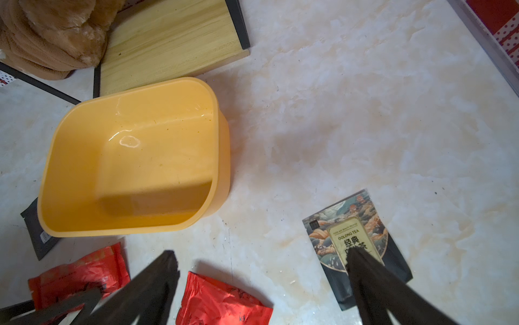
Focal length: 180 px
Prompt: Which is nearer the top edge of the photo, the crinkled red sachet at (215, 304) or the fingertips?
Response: The fingertips

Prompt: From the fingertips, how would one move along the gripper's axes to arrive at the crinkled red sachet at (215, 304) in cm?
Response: 5.2cm to the left, 13.8cm down, 5.3cm forward

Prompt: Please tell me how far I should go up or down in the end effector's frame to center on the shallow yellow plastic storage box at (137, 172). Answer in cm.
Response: 5.5cm down

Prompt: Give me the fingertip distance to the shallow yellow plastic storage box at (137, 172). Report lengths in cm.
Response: Roughly 27.5cm

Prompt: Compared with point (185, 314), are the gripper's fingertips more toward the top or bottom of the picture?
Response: Top

